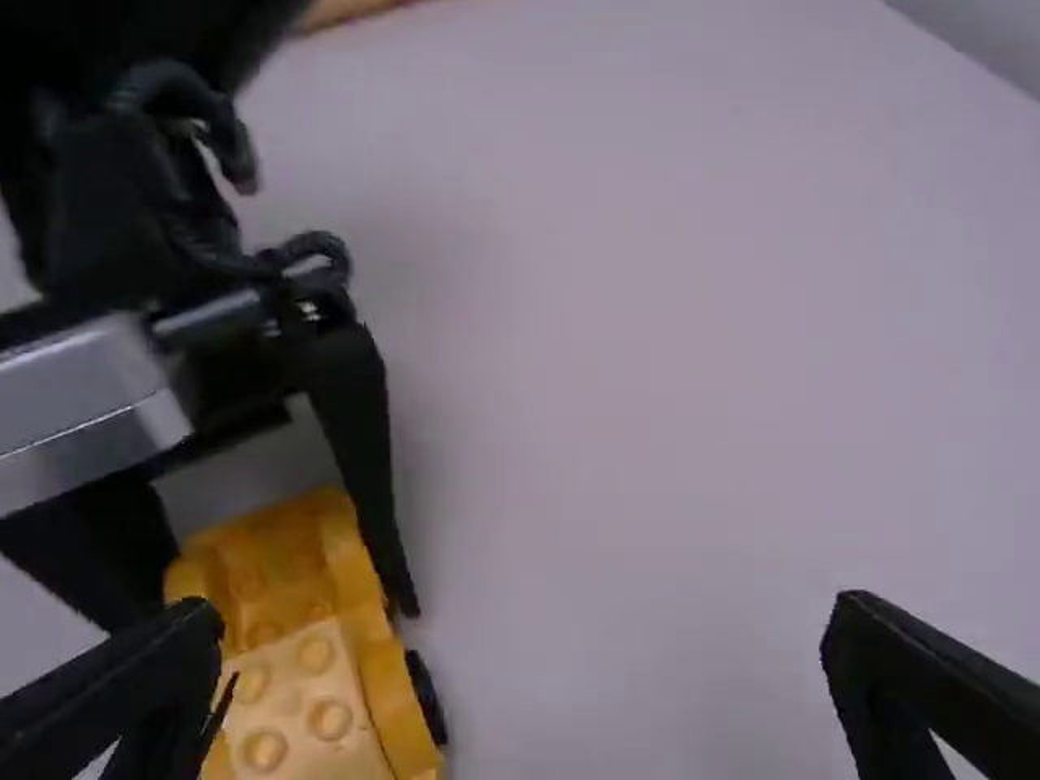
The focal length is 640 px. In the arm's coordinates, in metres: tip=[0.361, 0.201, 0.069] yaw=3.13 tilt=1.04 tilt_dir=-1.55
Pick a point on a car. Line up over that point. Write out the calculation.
Car: at (311, 652)
Going straight down, the gripper lands at: (548, 723)
Gap right in the picture ≈ -0.059 m
Gap up in the picture ≈ 0.012 m
Picture right, in the arm's axes = (cos(yaw), sin(yaw)) = (cos(3.13), sin(3.13)) = (-1.000, 0.012)
Picture up, in the arm's axes = (-sin(yaw), cos(yaw)) = (-0.012, -1.000)
Move = gap right × picture right + gap up × picture up = -0.059 × (-1.000, 0.012) + 0.012 × (-0.012, -1.000) = (0.059, -0.013) m
Target = tip + move = (0.361, 0.201) + (0.059, -0.013) = (0.420, 0.188) m
Length of the move = √(0.059² + (-0.013)²) = 0.060 m
Lined up to begin with (within 0.02 m)? 0.060 ≥ 0.02, so no
